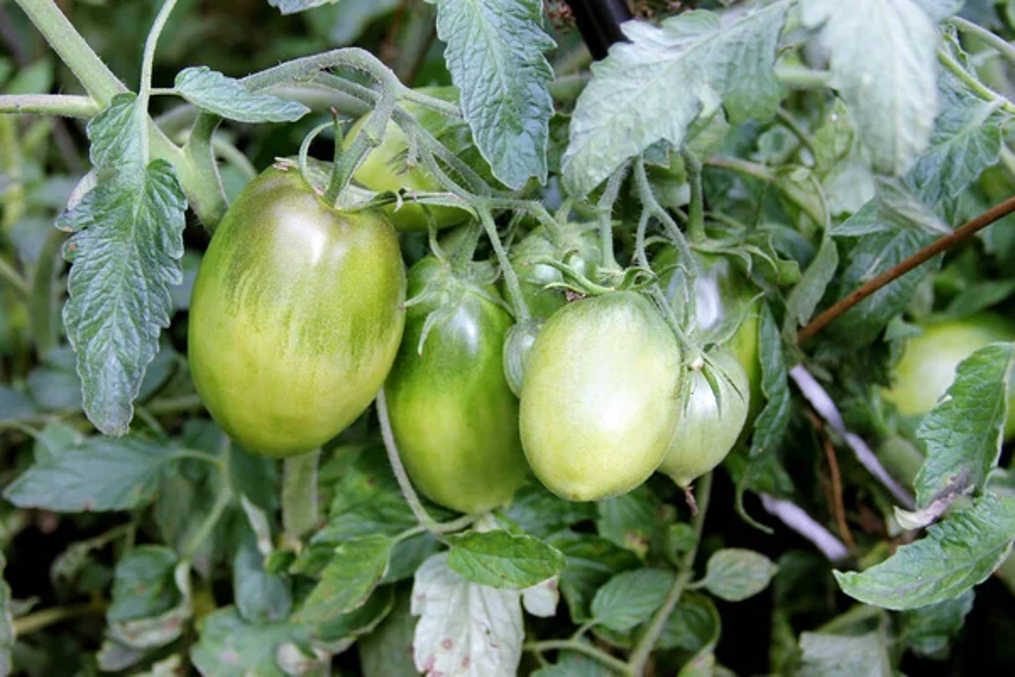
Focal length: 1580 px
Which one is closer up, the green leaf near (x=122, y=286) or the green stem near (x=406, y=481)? the green leaf
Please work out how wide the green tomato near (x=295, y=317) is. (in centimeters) 5.5 cm
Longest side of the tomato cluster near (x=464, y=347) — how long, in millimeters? 150 mm
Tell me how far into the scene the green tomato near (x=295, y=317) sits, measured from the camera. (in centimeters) 40.9 cm
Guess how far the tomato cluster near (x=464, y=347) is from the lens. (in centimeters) 43.3 cm
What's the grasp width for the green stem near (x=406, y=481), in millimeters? 3 mm
